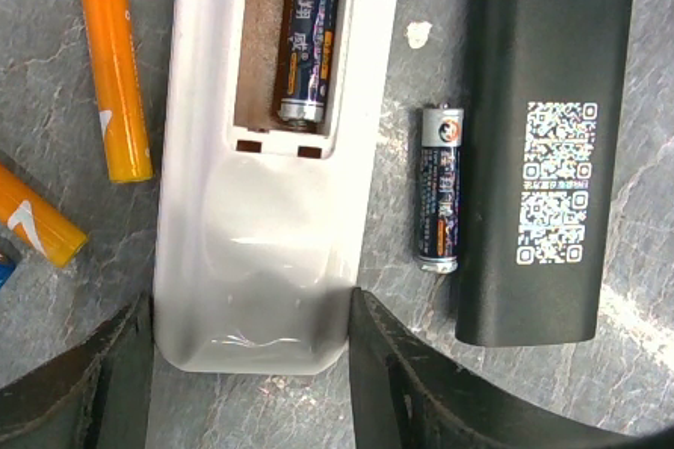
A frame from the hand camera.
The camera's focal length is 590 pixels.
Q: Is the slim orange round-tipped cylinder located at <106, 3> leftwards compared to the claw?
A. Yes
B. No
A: A
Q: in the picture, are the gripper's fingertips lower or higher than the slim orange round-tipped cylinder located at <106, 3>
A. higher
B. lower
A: B
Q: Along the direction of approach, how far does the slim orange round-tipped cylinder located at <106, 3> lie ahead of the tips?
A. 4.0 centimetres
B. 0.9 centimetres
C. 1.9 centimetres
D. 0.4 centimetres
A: A
